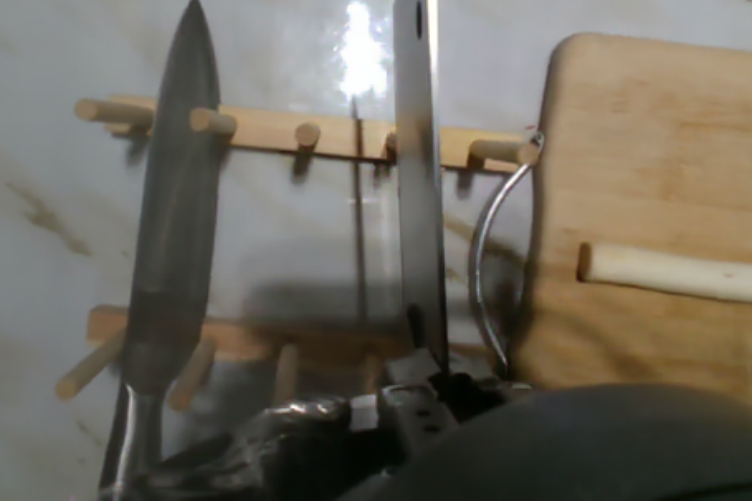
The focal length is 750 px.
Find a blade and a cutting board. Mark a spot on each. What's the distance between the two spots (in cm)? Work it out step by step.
Blade: pixel (179, 212), depth ≈ 36.7 cm
Cutting board: pixel (681, 169), depth ≈ 37.6 cm
Offset across the image ≈ 25.1 cm
Depth offset = 37.6 - 36.7 = 0.9 cm
Straight-line distance = sqrt(offset across the image^2 + depth offset^2) = sqrt(25.1^2 + 0.9^2) = 25.1 cm
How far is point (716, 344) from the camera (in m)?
0.38
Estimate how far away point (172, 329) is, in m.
0.37
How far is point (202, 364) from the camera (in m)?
0.34
